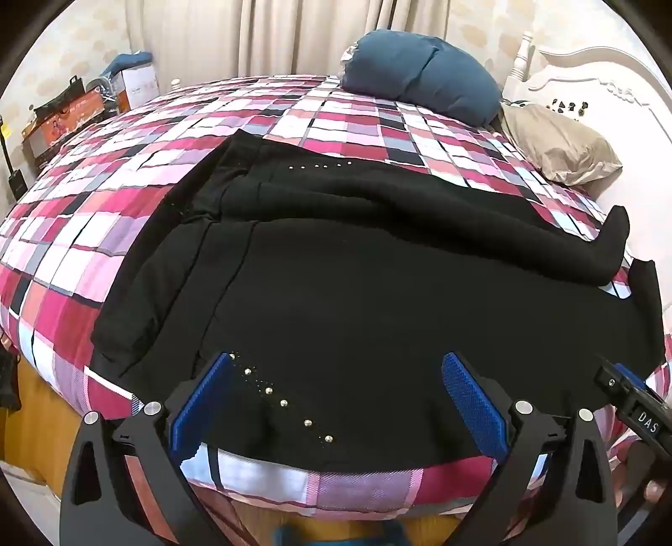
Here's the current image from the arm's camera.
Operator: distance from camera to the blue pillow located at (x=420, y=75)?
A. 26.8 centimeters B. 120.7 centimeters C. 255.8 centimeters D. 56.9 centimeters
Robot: D.
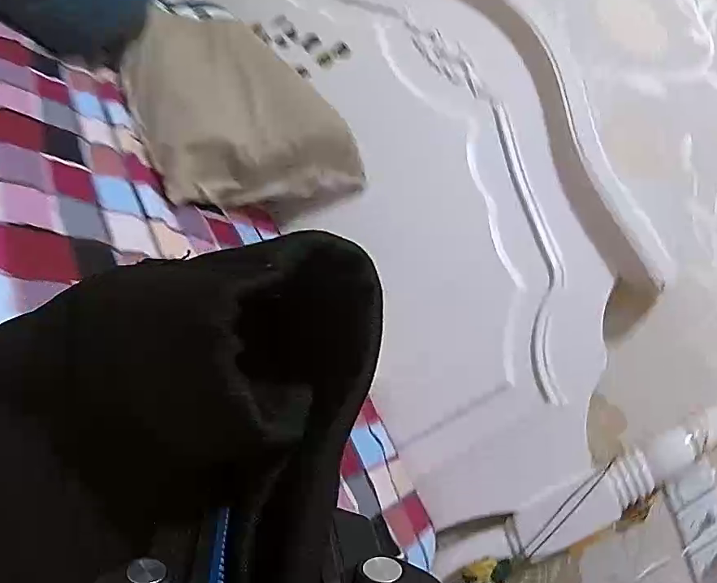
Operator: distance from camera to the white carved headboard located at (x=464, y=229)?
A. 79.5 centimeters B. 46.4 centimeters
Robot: A.
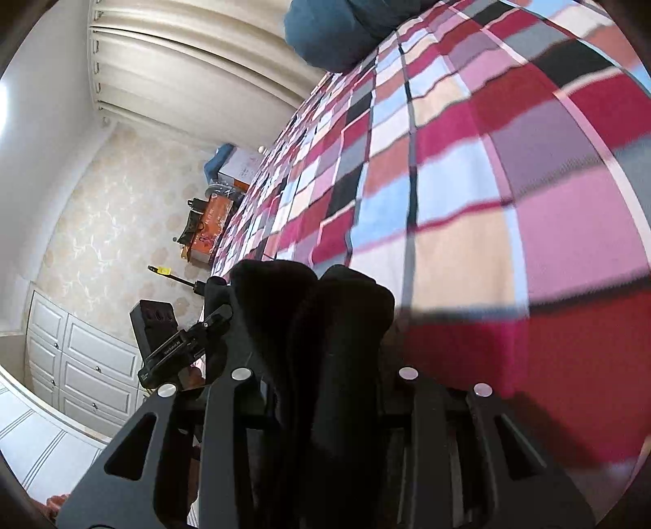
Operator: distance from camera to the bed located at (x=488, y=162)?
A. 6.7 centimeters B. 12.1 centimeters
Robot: B.
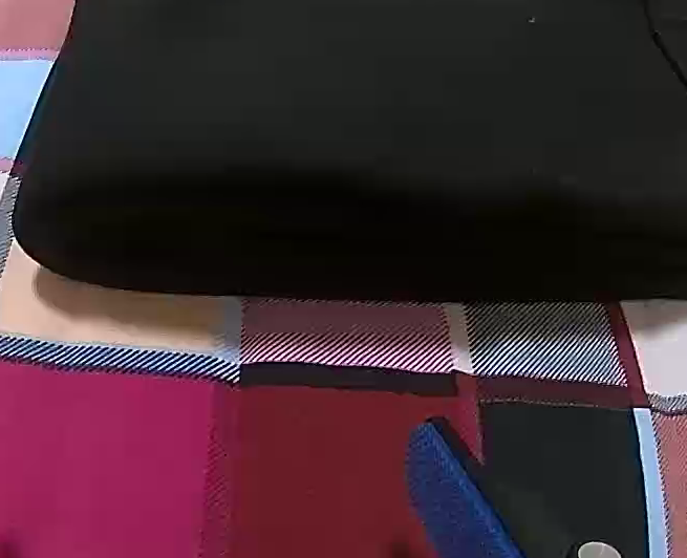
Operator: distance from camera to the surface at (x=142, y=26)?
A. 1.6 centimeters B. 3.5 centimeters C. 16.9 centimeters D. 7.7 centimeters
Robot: C.
